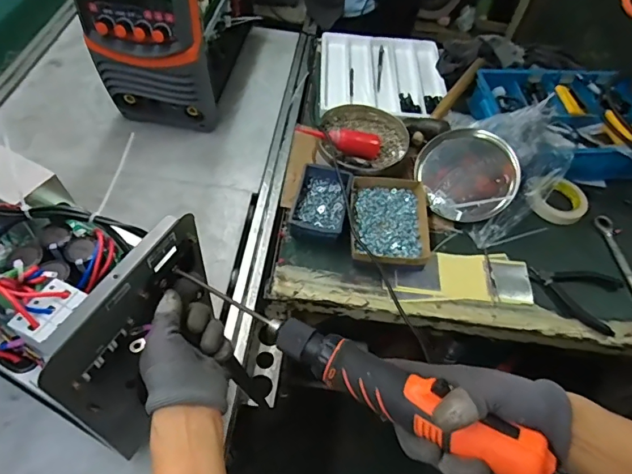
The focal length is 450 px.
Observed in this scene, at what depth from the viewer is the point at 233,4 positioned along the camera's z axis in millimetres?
1029

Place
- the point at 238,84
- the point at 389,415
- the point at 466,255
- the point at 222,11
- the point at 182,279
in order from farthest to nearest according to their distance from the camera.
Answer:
1. the point at 238,84
2. the point at 222,11
3. the point at 466,255
4. the point at 182,279
5. the point at 389,415

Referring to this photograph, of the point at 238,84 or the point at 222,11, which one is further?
the point at 238,84

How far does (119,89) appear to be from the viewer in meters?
0.884

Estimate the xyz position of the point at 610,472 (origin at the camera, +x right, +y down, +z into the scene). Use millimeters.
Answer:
(220, 177, 339)

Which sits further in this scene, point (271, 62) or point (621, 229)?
point (271, 62)

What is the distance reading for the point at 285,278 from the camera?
0.763m

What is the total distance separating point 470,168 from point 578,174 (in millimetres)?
299

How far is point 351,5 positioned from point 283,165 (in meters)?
0.586

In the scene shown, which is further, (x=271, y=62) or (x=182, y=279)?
(x=271, y=62)

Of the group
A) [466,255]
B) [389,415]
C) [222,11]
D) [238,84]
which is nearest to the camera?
[389,415]

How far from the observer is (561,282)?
805 mm

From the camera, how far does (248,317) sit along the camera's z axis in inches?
29.09

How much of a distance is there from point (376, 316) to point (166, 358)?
0.438 meters

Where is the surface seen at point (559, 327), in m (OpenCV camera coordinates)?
(0.409, 0.152, 0.762)

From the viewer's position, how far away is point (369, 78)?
1099mm

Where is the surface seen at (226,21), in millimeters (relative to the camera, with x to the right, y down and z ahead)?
(-199, -480, 1005)

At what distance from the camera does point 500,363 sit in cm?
111.9

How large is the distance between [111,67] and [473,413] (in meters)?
0.844

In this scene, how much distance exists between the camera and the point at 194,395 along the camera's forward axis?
38.1cm

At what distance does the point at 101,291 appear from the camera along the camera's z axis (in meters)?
0.387

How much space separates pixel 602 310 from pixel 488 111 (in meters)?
0.458

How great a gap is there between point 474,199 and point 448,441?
60.9cm
